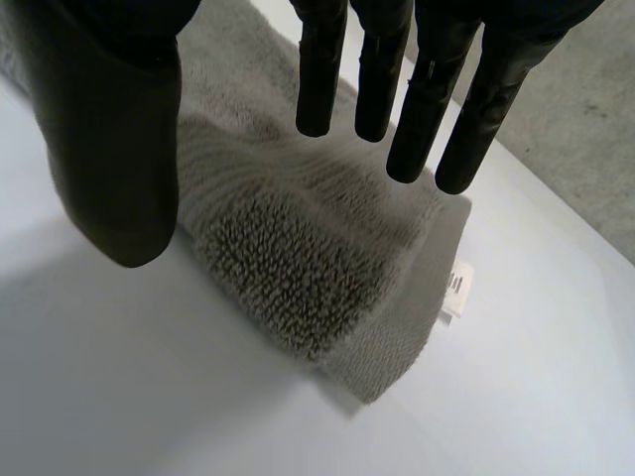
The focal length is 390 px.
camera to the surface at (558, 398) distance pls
20.5 centimeters

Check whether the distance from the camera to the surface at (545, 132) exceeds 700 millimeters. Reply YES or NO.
NO

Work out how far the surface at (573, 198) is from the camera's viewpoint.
56.3 centimeters

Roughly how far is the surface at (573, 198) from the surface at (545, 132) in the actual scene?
10.6 centimeters

